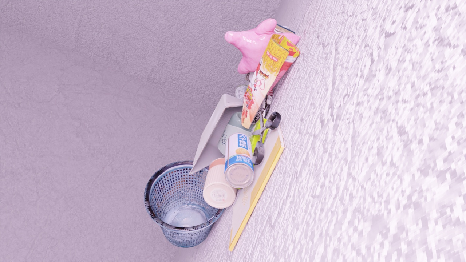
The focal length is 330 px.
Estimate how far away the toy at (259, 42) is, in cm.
84.0
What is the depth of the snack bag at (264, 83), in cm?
78.1
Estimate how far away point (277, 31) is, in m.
0.90
